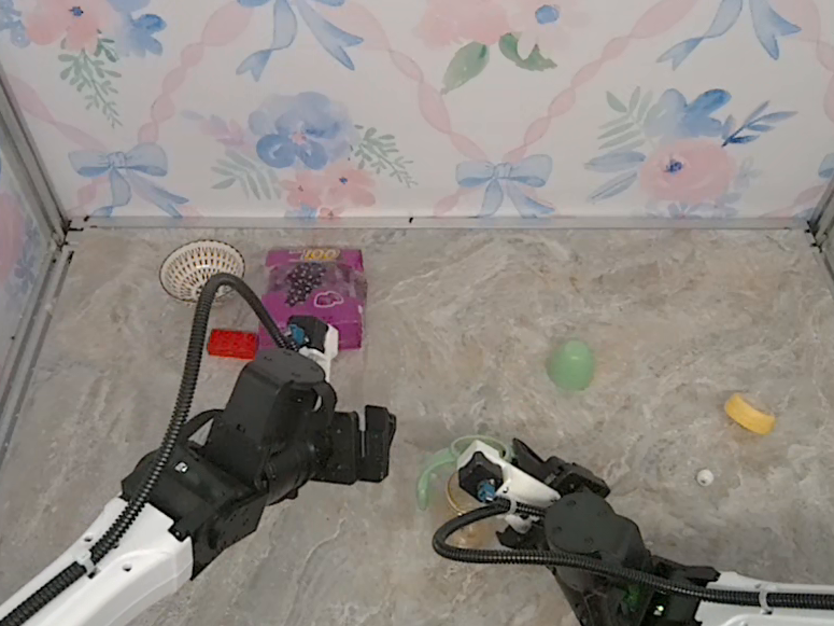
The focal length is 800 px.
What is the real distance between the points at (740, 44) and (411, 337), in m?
0.575
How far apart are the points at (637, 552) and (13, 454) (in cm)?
76.0
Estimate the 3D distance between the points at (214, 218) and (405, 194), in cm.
30.2
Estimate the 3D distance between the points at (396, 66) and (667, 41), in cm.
35.4
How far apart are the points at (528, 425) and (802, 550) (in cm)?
33.7
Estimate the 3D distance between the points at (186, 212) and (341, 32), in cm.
40.5
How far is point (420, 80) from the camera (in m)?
1.090
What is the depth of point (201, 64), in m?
1.069
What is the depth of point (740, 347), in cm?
109.7
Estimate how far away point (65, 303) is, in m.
1.150
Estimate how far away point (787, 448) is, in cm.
100.1
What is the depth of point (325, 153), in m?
1.180
